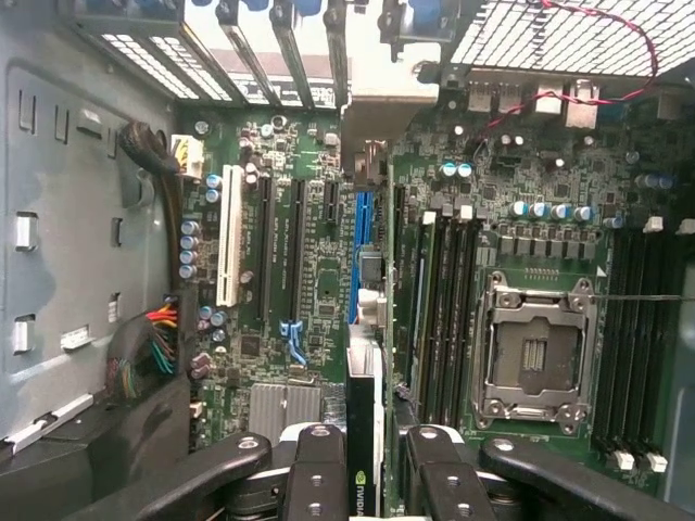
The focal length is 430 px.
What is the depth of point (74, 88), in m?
0.17
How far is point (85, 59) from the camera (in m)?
0.18
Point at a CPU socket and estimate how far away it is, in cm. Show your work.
Location: (534, 335)
Edges: (528, 419), (538, 291)
Size in the image = √((538 - 528)² + (419 - 291)²) = 128 px
Real size ≈ 8.3 cm
Distance from the camera = focal length × real size / size in the image = 430 × 8.3 / 128 = 27.9 cm
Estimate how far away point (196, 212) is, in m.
0.27
